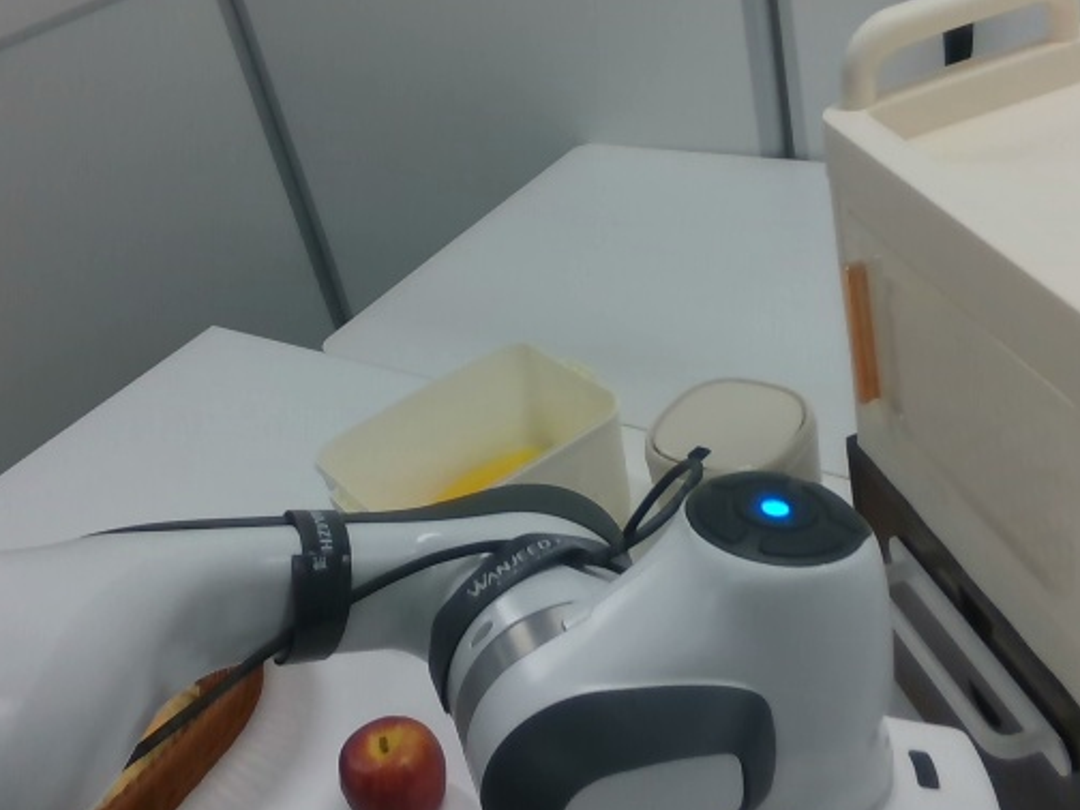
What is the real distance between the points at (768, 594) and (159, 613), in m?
0.221
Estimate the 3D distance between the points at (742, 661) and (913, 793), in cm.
13.1
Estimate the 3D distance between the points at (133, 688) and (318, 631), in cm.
11.2
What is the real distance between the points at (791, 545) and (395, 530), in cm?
17.6
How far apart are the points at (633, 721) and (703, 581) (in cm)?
5.6
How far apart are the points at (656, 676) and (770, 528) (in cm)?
6.9
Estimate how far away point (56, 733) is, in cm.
41.1
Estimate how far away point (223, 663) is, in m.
0.537
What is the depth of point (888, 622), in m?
0.500
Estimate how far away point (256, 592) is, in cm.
52.6
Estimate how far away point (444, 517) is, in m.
0.572
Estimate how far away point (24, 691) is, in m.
0.405
